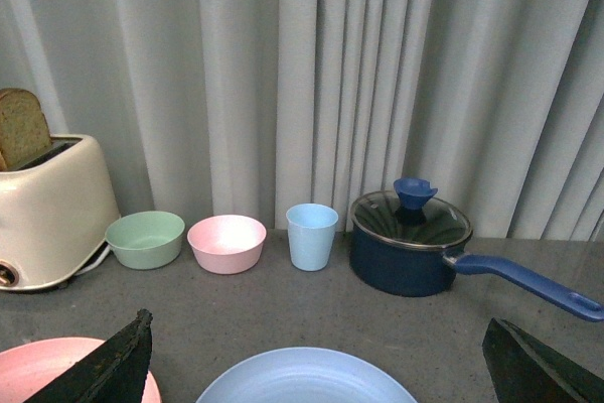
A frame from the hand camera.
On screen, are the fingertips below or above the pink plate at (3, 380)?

Above.

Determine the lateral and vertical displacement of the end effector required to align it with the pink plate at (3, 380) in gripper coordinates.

28.5 cm left, 24.8 cm down.

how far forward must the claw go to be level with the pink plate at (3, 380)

19.4 cm.

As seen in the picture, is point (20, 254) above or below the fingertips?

Above.

